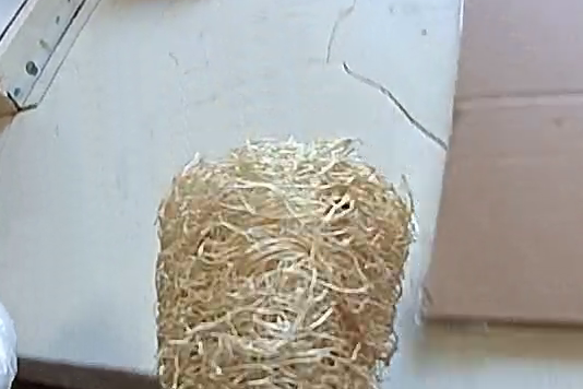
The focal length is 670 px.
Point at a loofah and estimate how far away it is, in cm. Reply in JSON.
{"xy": [280, 327], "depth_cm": 10.9}
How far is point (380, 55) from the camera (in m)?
0.311
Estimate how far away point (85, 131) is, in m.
0.395
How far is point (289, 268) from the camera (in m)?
0.113
